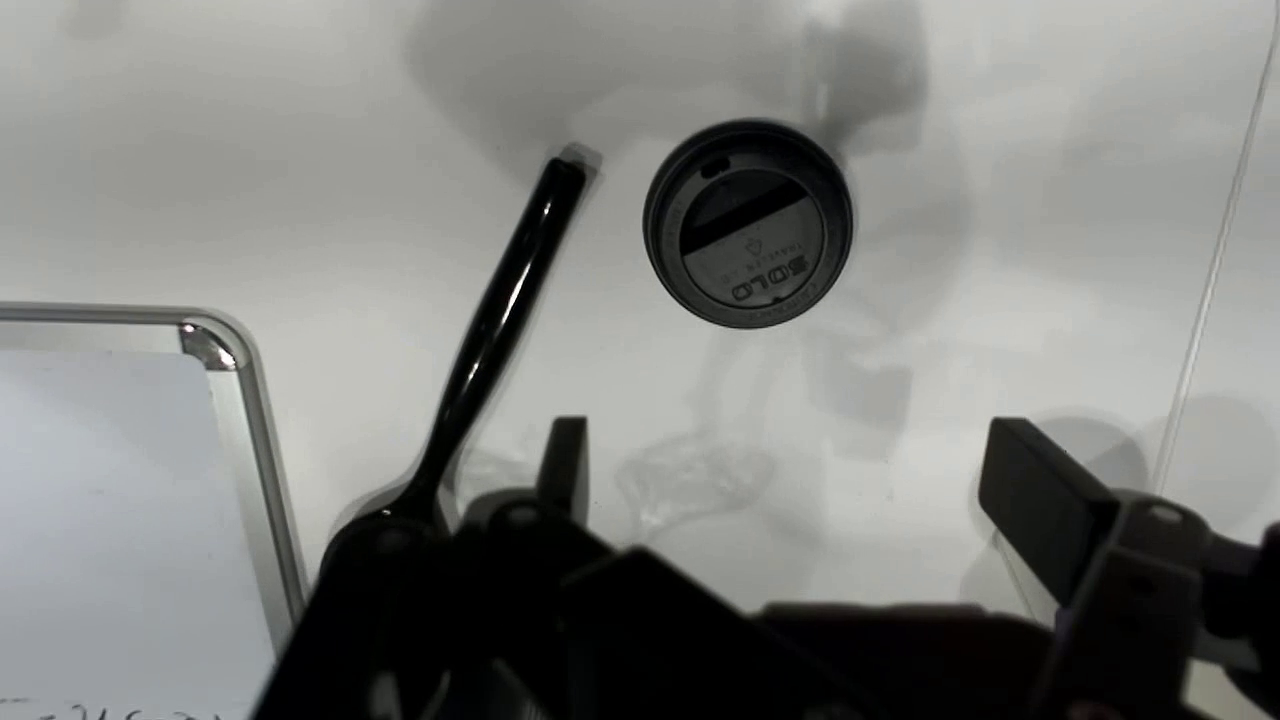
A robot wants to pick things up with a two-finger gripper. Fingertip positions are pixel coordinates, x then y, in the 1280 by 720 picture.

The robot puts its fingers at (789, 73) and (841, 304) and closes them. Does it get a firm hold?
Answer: No

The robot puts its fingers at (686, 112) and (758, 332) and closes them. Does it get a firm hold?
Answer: Yes

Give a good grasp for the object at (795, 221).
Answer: [[642, 272], [858, 166]]

